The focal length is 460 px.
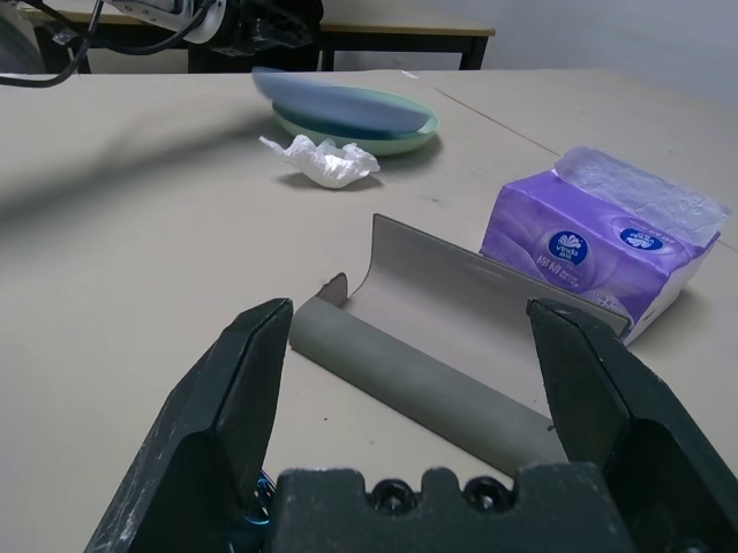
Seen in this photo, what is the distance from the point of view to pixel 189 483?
0.241 feet

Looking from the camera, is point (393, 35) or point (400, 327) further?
point (393, 35)

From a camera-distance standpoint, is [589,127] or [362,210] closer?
[362,210]

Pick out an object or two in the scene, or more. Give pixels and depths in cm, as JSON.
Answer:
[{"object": "light blue plate", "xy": [336, 106], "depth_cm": 43.8}, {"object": "pale green plate", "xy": [406, 137], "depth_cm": 47.5}]

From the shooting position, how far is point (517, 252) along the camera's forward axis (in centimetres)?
32.7

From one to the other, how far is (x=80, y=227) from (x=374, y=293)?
216mm

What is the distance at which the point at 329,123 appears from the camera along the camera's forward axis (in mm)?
455

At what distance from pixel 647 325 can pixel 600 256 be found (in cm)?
6.6

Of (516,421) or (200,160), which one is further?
(200,160)

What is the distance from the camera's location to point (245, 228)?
0.352m

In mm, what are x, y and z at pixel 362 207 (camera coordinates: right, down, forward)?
(-1, -60, 403)

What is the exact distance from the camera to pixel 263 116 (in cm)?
55.4

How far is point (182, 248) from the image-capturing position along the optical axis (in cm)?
32.0

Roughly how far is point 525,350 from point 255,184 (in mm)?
269

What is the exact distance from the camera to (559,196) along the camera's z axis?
314mm

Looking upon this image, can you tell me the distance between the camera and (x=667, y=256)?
265 millimetres

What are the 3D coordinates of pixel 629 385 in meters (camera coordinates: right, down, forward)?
(0.048, 0.020, 0.083)

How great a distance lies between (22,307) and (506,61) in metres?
1.776
